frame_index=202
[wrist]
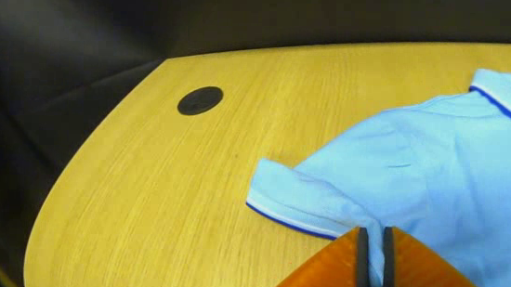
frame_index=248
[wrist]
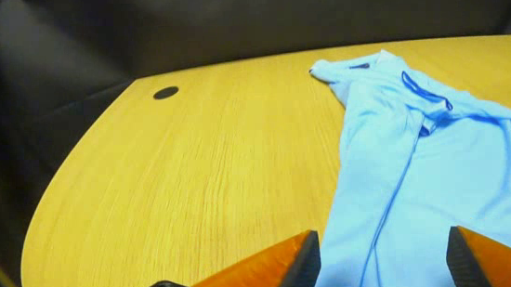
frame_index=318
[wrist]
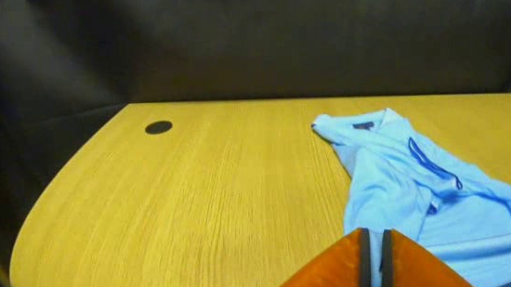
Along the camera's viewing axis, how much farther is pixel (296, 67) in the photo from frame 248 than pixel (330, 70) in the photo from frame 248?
79 mm
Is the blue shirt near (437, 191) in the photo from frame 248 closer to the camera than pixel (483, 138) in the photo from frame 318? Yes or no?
yes
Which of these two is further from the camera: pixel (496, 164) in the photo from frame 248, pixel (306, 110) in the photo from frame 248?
pixel (306, 110) in the photo from frame 248
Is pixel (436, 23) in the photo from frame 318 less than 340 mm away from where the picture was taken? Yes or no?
no
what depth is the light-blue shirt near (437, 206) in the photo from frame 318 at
259 mm
